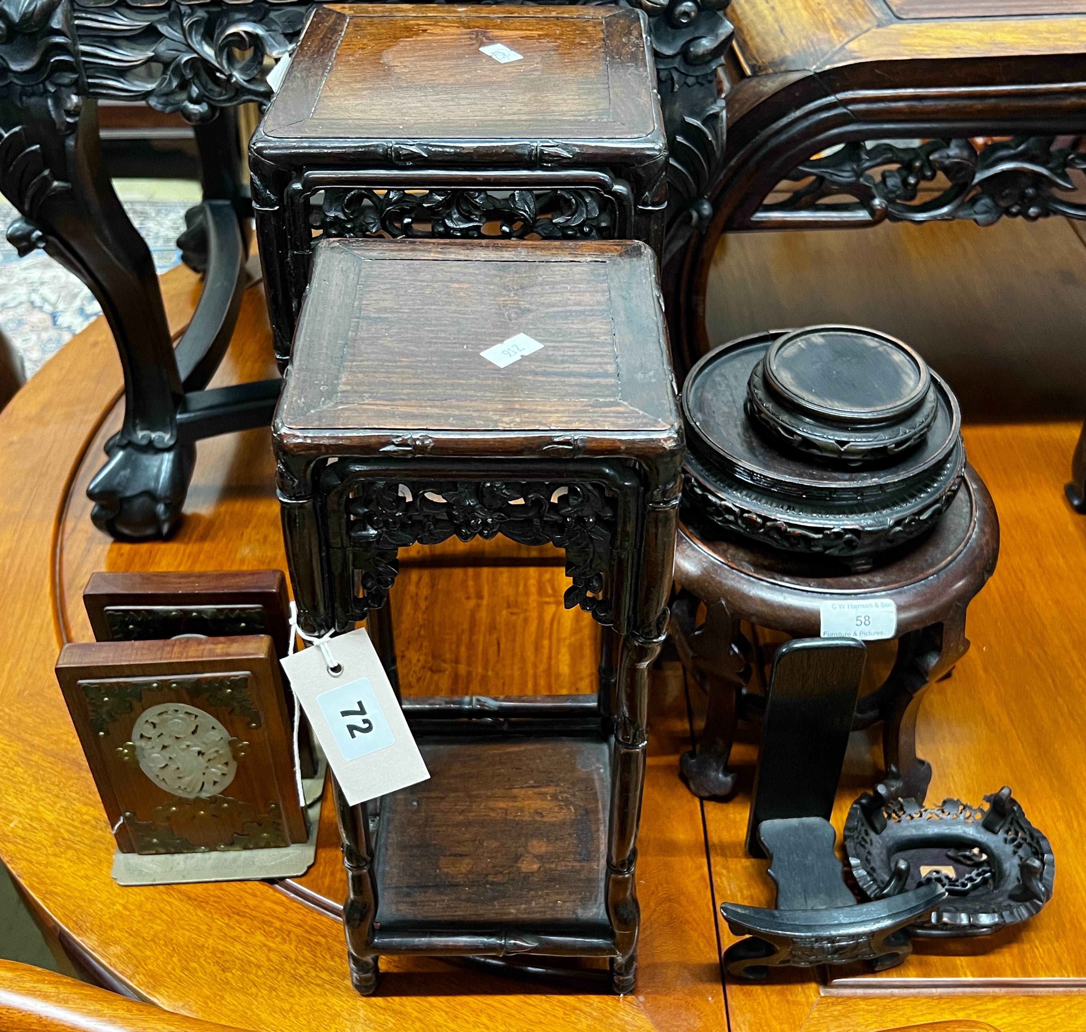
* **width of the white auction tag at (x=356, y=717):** 1.8 inches
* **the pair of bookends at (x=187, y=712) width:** 5.0 inches
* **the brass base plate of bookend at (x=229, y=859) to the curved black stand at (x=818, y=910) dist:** 14.7 inches
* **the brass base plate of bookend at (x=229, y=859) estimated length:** 5.2 inches
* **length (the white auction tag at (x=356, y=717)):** 3.4 inches
